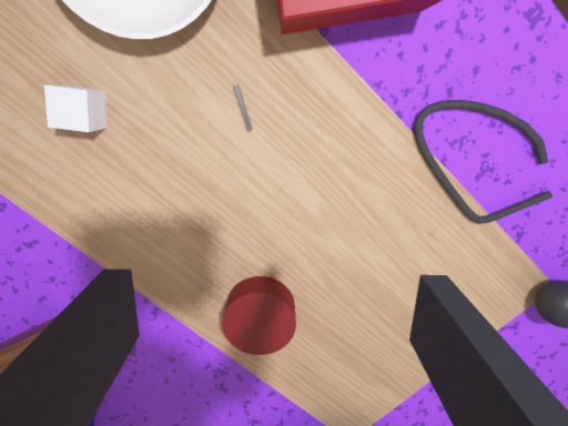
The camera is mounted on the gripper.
Work out whether the cylinder at <260, 315> or the spot at <427, 1> is the more distant one.
the cylinder at <260, 315>

How far does the cylinder at <260, 315> sit from the ball at <553, 302>?
9.4 in

How far is the spot at <333, 36> located from the cube at <75, 108>?
7.2 in

depth of the ball at <553, 302>
11.5 in

Estimate the camera's range to the cube at <75, 108>.
9.4 in

